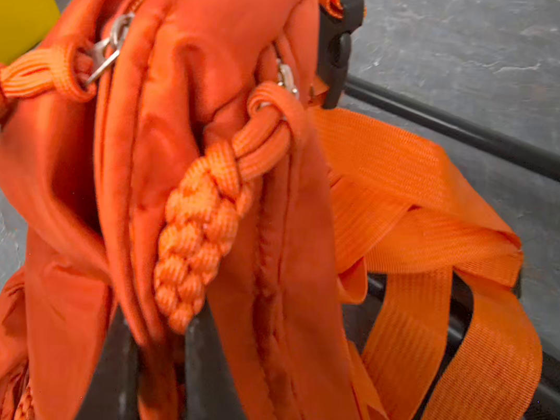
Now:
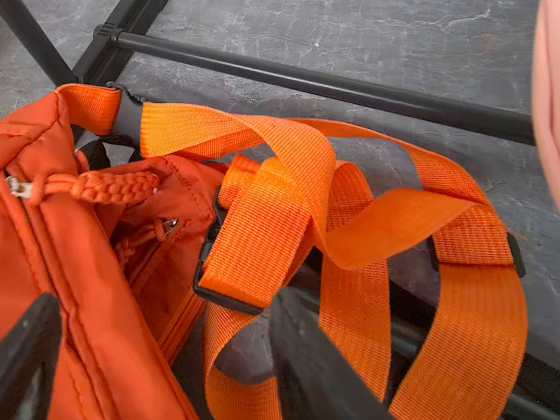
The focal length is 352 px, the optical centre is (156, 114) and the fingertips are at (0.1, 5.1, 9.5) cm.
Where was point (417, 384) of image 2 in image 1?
[457, 376]
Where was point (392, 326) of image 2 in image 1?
[449, 318]
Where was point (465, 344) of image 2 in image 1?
[495, 348]
